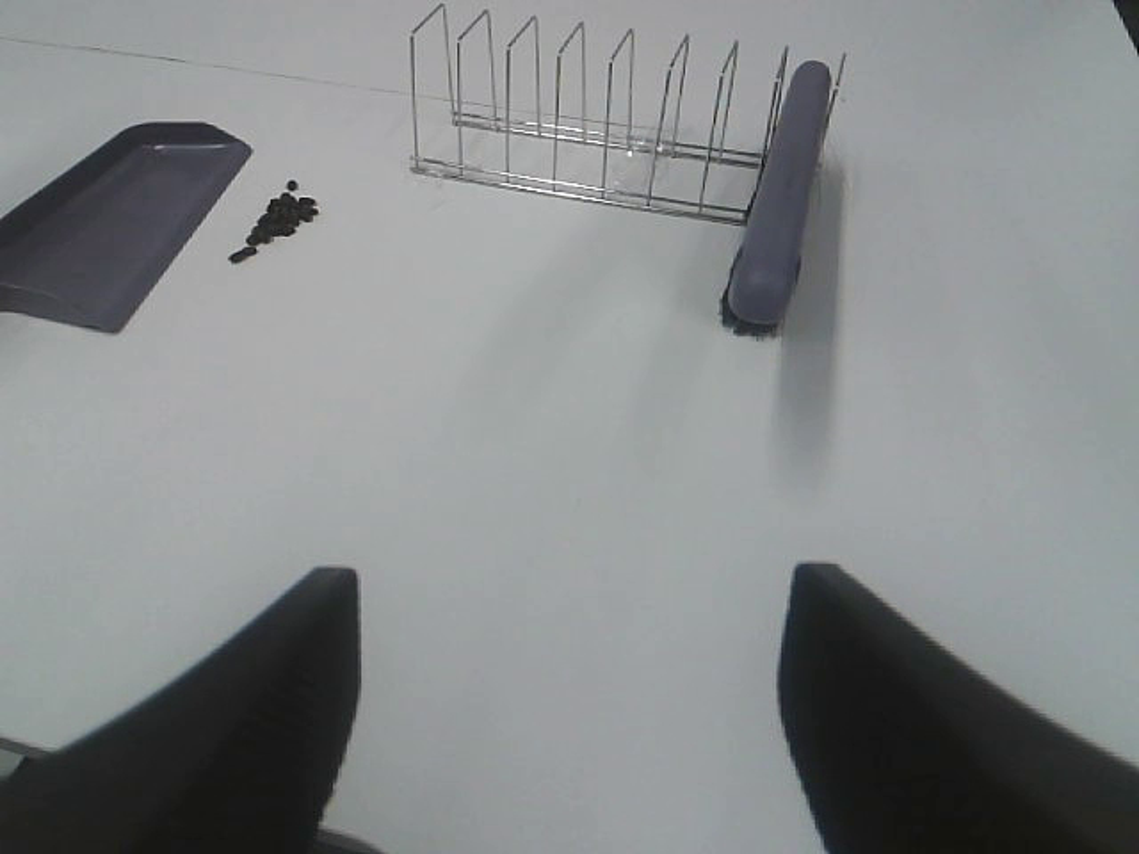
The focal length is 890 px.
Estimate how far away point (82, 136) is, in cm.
69.1
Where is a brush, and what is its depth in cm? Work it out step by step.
Pixel: (780, 187)
Edge pixels: (753, 191), (808, 205)
Span in the image = √((808 - 753)² + (205 - 191)²) = 57 px
Actual span ≈ 3.2 cm
Distance from the camera = focal length · actual span / span in the image = 890 · 3.2 / 57 = 50.0 cm
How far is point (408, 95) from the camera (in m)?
0.75
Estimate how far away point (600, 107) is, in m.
0.75
